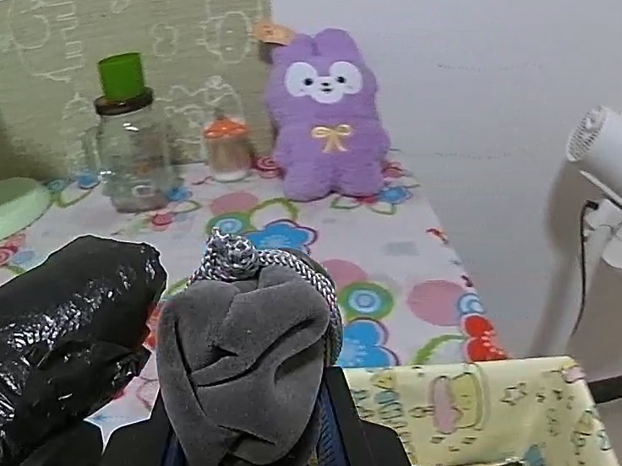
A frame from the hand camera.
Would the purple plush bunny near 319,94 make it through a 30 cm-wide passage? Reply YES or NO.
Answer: YES
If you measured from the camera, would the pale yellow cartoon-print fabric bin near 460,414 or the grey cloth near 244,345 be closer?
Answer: the grey cloth
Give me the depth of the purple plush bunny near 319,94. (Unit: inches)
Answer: 22.7 in
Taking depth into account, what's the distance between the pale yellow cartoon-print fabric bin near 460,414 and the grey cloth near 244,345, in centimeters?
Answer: 19.9 cm
